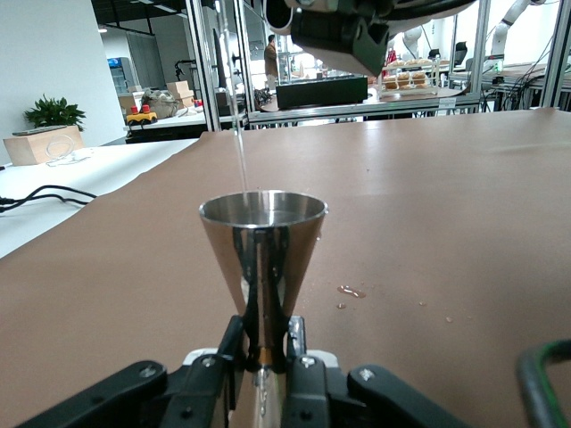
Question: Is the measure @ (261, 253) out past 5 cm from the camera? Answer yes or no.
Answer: yes

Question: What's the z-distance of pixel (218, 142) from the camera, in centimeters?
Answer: 112.1 cm

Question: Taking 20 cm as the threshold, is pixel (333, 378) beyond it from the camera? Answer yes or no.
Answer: no

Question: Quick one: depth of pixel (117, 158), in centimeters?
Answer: 109.0 cm

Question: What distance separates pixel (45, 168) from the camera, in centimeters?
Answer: 107.7 cm

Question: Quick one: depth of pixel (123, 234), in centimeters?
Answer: 51.2 cm

